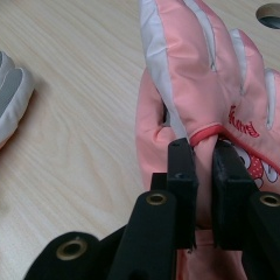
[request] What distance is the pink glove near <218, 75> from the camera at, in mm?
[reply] Estimated at 110 millimeters.
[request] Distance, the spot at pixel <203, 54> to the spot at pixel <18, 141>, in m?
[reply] Straight line: 0.198 meters.
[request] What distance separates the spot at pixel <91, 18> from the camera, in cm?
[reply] About 31.7 centimeters from the camera.
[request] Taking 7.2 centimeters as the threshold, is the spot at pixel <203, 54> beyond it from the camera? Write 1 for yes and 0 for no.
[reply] 1
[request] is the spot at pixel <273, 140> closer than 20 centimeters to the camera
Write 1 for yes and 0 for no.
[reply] 1
